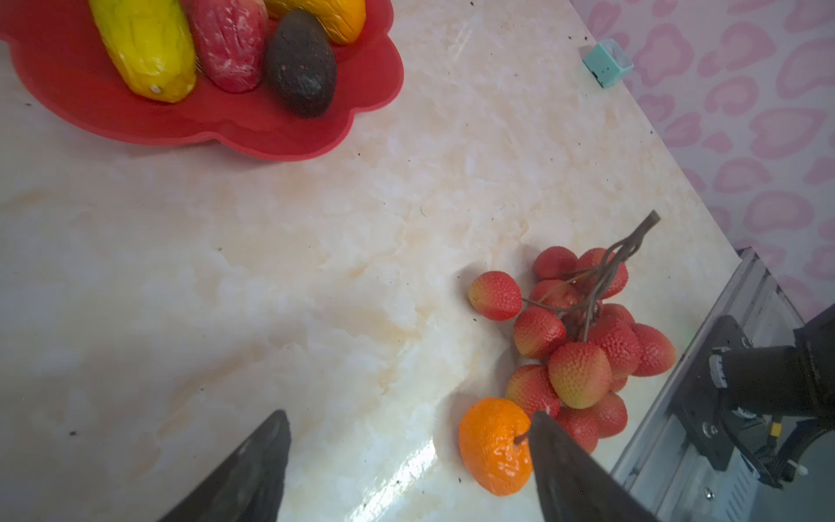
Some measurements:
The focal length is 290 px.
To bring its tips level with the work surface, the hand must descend 10.4 centimetres.
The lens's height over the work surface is 20.2 centimetres.
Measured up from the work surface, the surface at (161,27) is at 4.6 centimetres.
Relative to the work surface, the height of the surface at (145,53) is 4.3 centimetres.
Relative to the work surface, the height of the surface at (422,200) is 0.0 centimetres.
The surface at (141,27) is 4.7 centimetres above the work surface.
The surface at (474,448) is 2.6 centimetres above the work surface.
